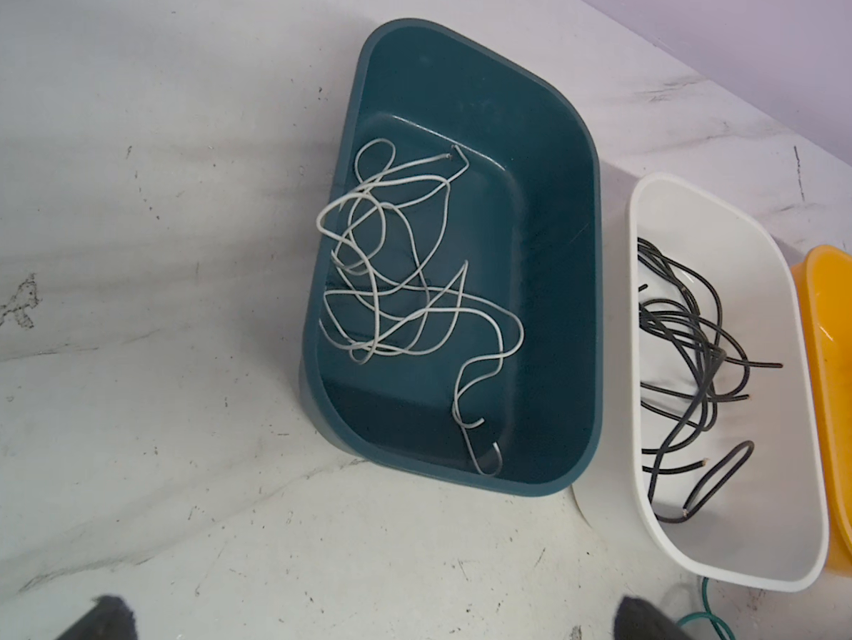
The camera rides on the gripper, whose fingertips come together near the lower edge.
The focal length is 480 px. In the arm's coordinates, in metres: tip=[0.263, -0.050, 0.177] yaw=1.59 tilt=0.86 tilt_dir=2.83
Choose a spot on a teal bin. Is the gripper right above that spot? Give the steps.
Teal bin: pixel (437, 93)
Spot straight below the gripper: (258, 573)
Error right in the picture ~ 0.089 m
Error up in the picture ~ 0.271 m
Picture right, in the arm's axes = (cos(yaw), sin(yaw)) = (cos(1.59), sin(1.59)) = (-0.019, 1.000)
Picture up, in the arm's axes = (-sin(yaw), cos(yaw)) = (-1.000, -0.019)
Move = error right * picture right + error up * picture up = 0.089 * (-0.019, 1.000) + 0.271 * (-1.000, -0.019) = (-0.273, 0.084) m
Goal = tip + move = (0.263, -0.050) + (-0.273, 0.084) = (-0.010, 0.034) m
Length of the move = sqrt((-0.273)**2 + 0.084**2) = 0.286 m
Lined up (within 0.02 m)? 0.286 >= 0.02, so no
